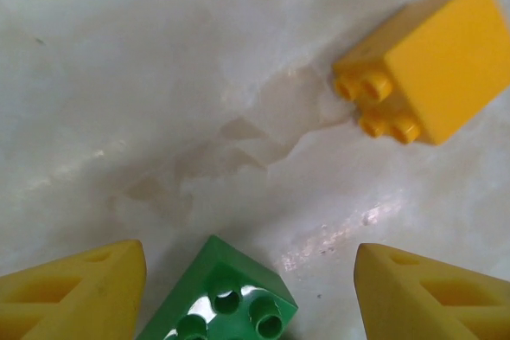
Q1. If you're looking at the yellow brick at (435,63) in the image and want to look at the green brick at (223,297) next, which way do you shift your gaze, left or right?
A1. left

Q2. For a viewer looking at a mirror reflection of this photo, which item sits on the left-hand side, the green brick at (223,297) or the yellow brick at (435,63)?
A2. the yellow brick

